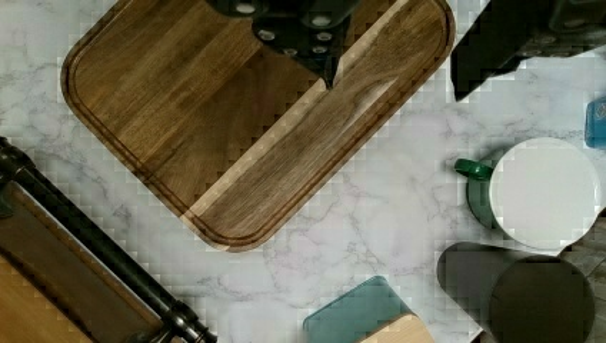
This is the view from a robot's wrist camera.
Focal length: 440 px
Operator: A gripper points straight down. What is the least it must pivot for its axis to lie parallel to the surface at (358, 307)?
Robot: approximately 9°
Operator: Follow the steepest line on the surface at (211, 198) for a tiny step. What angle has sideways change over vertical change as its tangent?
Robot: approximately 90°
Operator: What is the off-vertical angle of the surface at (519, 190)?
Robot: approximately 89°
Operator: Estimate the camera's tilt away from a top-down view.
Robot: approximately 1°
